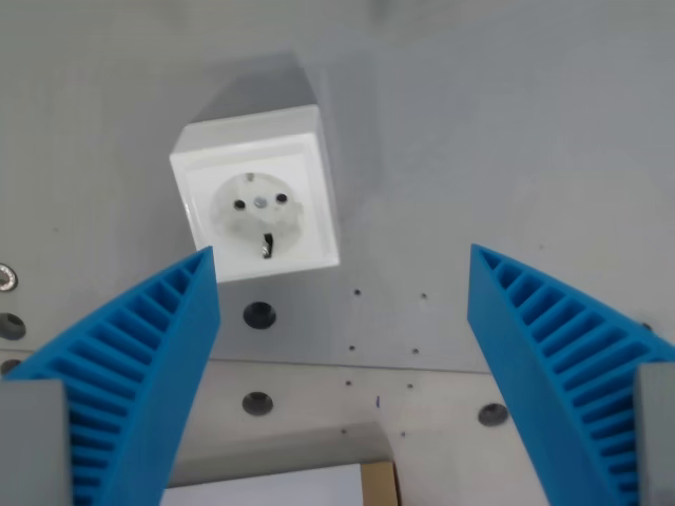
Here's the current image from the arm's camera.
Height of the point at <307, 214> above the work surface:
5.0 cm.
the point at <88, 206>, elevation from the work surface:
0.0 cm.
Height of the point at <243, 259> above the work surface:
4.8 cm.
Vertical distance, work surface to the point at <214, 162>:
4.6 cm.
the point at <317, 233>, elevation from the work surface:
5.0 cm.
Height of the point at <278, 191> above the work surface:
3.3 cm.
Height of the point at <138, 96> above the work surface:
0.0 cm.
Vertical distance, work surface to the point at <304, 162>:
4.8 cm.
